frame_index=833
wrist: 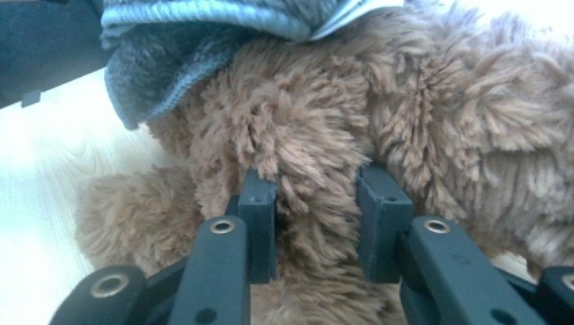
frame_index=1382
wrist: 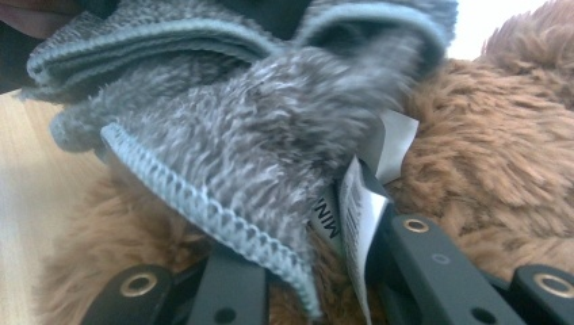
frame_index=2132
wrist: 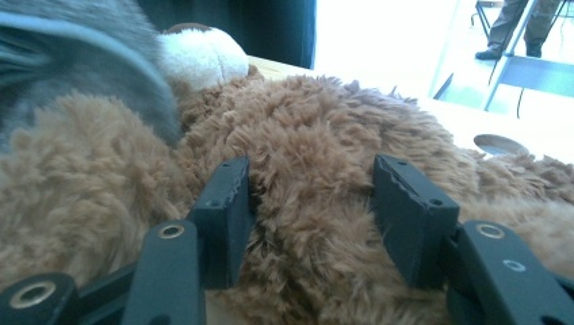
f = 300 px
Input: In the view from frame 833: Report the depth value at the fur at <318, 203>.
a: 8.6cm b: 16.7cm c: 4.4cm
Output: a
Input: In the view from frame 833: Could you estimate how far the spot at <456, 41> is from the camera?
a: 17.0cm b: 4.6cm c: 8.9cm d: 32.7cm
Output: c
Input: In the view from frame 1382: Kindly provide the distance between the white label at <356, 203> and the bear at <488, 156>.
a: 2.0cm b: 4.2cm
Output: b
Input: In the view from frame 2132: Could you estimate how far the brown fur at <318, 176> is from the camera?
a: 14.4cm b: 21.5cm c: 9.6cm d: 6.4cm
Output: c
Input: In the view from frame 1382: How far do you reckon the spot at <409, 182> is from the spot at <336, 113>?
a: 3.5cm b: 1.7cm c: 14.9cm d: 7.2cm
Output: a
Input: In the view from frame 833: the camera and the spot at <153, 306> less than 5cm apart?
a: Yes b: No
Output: b
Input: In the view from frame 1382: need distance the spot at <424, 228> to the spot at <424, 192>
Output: 2.1cm
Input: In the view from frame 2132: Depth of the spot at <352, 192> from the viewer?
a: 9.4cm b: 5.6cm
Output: a
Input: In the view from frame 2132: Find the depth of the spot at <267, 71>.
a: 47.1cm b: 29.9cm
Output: a
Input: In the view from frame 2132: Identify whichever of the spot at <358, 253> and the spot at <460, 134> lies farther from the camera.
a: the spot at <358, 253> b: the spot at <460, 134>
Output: b
